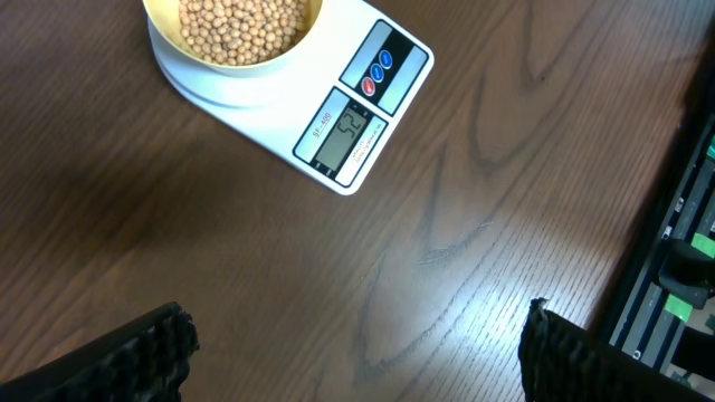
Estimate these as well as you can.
Should the end effector go left or right so it's aligned with the bowl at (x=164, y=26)?
Answer: Left.
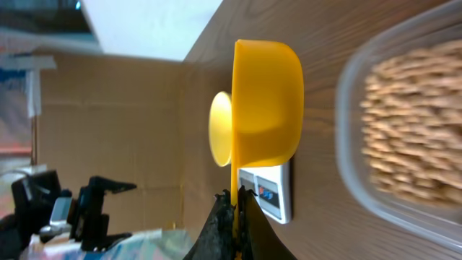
Should the end effector go left or right so it's aligned with the yellow scoop?
Answer: Right.
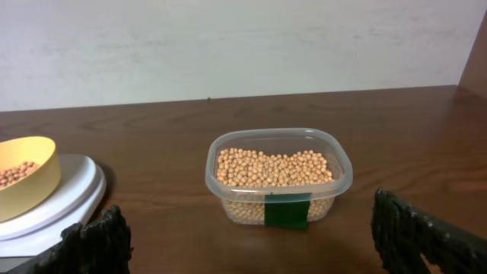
Should the end effector go left or right so it's aligned with the bowl at (x=23, y=194)?
Answer: Left.
